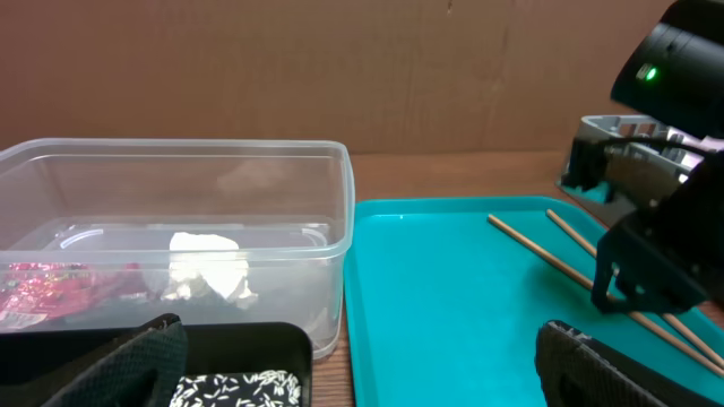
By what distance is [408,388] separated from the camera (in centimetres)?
25.8

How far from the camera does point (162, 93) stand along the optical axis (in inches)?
20.99

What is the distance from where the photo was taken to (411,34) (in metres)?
0.53

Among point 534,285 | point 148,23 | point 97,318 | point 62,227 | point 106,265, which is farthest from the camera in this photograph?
point 148,23

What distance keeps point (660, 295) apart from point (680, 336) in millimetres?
101

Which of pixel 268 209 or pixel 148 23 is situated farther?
pixel 148 23

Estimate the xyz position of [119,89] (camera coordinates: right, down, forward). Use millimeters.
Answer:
(-351, -165, 524)

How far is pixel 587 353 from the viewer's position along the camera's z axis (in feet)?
0.25

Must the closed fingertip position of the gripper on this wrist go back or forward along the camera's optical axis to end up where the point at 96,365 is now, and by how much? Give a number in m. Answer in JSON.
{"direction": "back", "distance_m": 0.030}

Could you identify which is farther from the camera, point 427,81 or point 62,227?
point 427,81

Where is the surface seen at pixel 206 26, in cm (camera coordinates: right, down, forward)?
(-21.3, -24.2, 49.6)

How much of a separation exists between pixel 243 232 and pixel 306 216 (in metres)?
0.07

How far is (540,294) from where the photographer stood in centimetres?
34.4

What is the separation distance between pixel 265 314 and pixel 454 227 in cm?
25.7

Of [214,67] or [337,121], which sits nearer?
[214,67]

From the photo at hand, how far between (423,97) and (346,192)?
0.36 metres

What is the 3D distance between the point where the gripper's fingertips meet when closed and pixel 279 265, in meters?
0.14

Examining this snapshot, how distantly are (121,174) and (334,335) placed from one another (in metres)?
0.27

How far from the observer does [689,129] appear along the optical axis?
211 mm

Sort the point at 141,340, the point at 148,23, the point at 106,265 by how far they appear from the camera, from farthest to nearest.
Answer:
the point at 148,23 → the point at 106,265 → the point at 141,340

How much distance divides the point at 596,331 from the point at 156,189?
43.7 centimetres

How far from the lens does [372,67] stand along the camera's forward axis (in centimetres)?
54.9

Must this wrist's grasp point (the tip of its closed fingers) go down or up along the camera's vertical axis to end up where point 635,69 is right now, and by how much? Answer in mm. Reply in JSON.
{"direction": "up", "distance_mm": 115}

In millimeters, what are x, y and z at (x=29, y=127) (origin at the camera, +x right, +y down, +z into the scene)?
(-493, -115, 538)

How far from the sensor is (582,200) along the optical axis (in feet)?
1.64

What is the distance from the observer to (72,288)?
230 mm

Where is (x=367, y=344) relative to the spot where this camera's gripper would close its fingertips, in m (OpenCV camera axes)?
(0.004, 0.076, 0.193)
